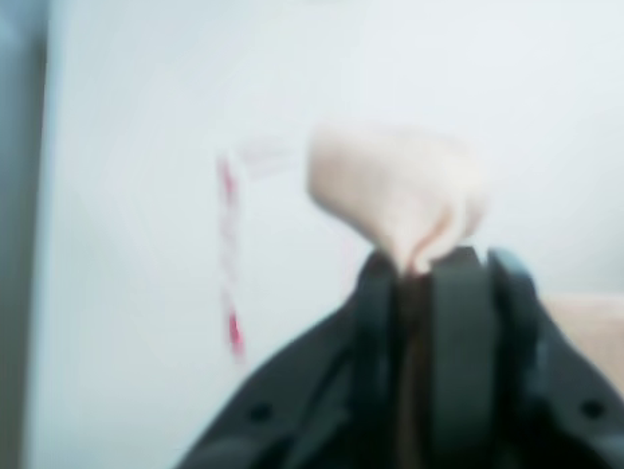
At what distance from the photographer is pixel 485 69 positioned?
0.498 meters

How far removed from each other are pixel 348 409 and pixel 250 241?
1.439 feet

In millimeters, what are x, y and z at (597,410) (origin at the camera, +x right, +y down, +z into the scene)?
(35, 21, 83)

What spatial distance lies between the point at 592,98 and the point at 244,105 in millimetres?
267

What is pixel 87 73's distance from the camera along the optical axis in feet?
2.333

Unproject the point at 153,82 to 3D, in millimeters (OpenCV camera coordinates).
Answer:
(-126, -122, 660)

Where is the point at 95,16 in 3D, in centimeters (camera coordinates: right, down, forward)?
(-19.1, -19.4, 74.4)

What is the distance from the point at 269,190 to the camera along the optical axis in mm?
541

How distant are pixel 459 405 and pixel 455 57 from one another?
45.6cm

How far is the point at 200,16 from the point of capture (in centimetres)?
67.1

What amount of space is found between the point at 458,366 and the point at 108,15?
70.5 centimetres

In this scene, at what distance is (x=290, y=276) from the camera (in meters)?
0.496

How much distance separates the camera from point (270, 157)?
55.4 centimetres

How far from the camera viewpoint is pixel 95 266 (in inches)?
23.33

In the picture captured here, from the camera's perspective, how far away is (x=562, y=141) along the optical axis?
0.442 m

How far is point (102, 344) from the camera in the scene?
1.803 ft

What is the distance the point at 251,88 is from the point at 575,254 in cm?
30.1

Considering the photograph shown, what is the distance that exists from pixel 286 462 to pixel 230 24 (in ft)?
1.969
